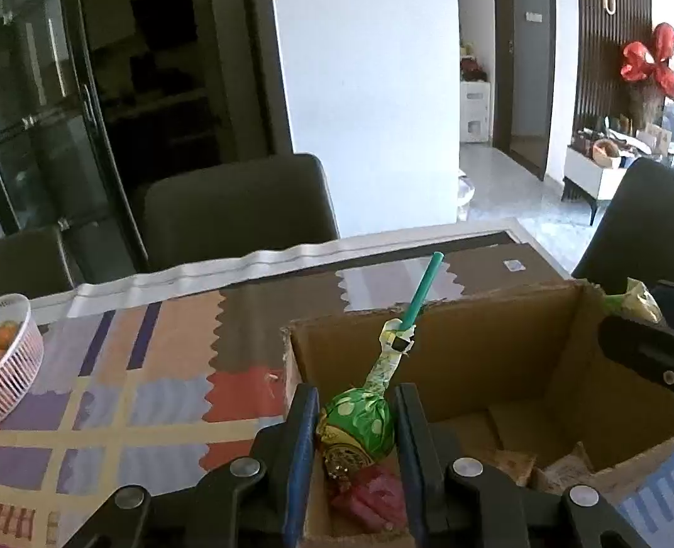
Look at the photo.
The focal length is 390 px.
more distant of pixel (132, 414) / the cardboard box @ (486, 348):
pixel (132, 414)
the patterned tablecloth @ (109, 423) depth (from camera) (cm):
36.9
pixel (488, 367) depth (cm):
29.1
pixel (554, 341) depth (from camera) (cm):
28.3
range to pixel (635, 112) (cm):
185.0
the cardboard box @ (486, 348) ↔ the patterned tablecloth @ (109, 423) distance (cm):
40.9
